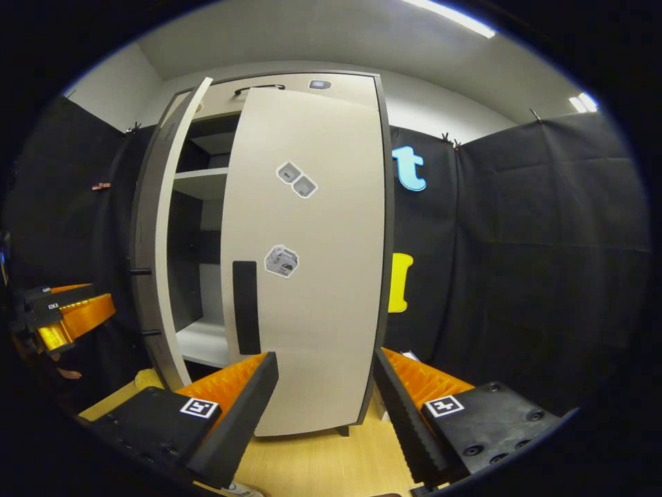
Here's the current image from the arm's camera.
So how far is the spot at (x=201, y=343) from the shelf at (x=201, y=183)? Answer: 43.5 centimetres
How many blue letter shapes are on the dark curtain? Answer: Just one.
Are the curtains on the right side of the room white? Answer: No, they are black.
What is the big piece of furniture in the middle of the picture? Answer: It is a pale cabinet with dark edges.
